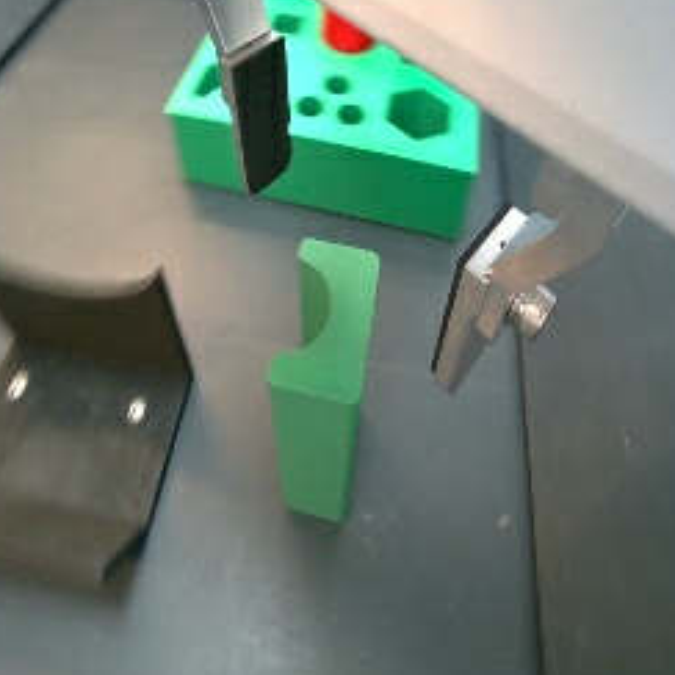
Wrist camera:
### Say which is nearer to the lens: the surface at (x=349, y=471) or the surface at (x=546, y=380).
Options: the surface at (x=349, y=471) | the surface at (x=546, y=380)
the surface at (x=349, y=471)

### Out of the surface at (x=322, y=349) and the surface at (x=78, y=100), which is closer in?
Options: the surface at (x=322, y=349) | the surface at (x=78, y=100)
the surface at (x=322, y=349)

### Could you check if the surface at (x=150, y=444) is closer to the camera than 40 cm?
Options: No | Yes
Yes

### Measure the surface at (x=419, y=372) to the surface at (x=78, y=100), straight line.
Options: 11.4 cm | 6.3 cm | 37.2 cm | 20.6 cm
37.2 cm

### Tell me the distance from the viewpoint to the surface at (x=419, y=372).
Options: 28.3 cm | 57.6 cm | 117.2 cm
28.3 cm

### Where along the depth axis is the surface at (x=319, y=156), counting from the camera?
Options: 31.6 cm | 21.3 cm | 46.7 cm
31.6 cm

